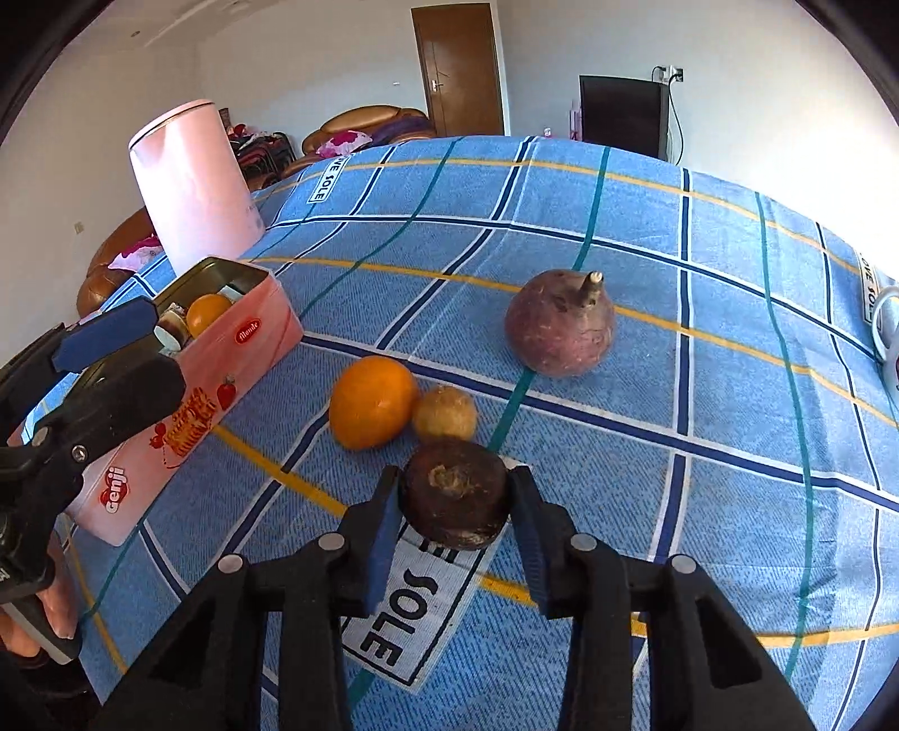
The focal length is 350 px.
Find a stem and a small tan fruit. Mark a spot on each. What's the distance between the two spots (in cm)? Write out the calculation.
Stem: at (589, 292), depth ≈ 11.7 cm
Small tan fruit: at (444, 413), depth ≈ 12.8 cm
Offset across the image ≈ 6.9 cm
Depth offset = 12.8 - 11.7 = 1.1 cm
Total distance = sqrt(offset across the image^2 + depth offset^2) = sqrt(6.9^2 + 1.1^2) = 7.0 cm
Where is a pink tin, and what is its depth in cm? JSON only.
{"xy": [236, 349], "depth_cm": 16.3}
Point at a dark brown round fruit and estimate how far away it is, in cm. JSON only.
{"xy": [457, 495], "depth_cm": 10.5}
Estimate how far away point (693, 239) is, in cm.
20.6
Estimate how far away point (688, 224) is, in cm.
20.9
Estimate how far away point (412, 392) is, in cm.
13.8
